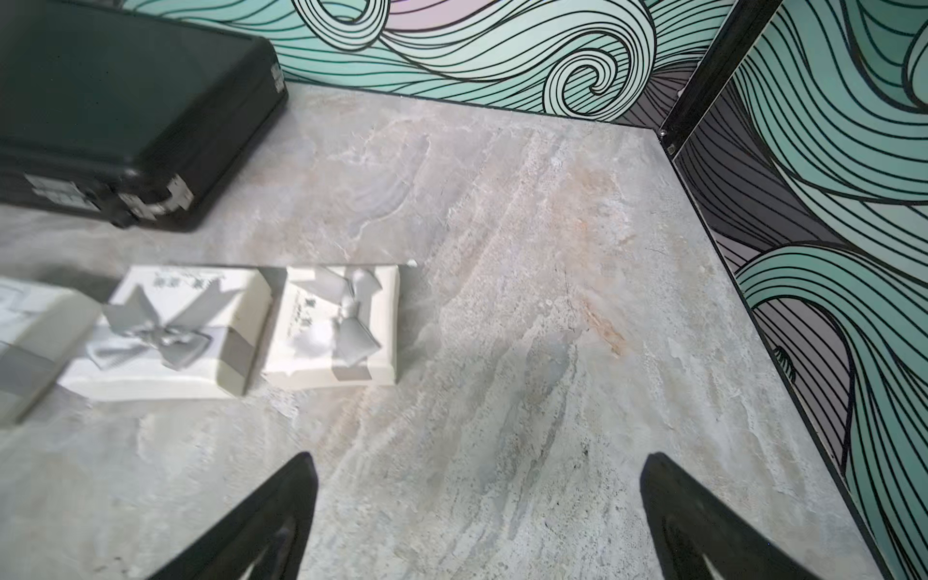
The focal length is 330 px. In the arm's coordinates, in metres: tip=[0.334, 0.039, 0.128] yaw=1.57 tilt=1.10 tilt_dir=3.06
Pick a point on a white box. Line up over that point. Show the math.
White box: at (121, 369)
Where the gripper would land: (439, 507)
Gap right in the picture ≈ -0.183 m
Gap up in the picture ≈ 0.055 m
Picture right, in the arm's axes = (cos(yaw), sin(yaw)) = (cos(1.57), sin(1.57)) = (0.001, 1.000)
Picture up, in the arm's axes = (-sin(yaw), cos(yaw)) = (-1.000, 0.001)
Move = gap right · picture right + gap up · picture up = -0.183 · (0.001, 1.000) + 0.055 · (-1.000, 0.001) = (-0.055, -0.183) m
Target = tip + move = (0.334, 0.039) + (-0.055, -0.183) = (0.279, -0.144) m
Distance to move = √((-0.055)² + (-0.183)²) = 0.191 m
Already lined up (within 0.02 m)? 0.191 ≥ 0.02, so no
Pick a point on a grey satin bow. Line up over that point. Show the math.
Grey satin bow: at (133, 319)
Where the gripper would land: (439, 507)
Gap right in the picture ≈ -0.183 m
Gap up in the picture ≈ 0.078 m
Picture right, in the arm's axes = (cos(yaw), sin(yaw)) = (cos(1.57), sin(1.57)) = (0.001, 1.000)
Picture up, in the arm's axes = (-sin(yaw), cos(yaw)) = (-1.000, 0.001)
Move = gap right · picture right + gap up · picture up = -0.183 · (0.001, 1.000) + 0.078 · (-1.000, 0.001) = (-0.078, -0.183) m
Target = tip + move = (0.334, 0.039) + (-0.078, -0.183) = (0.256, -0.144) m
Distance to move = √((-0.078)² + (-0.183)²) = 0.199 m
Already lined up (within 0.02 m)? 0.199 ≥ 0.02, so no
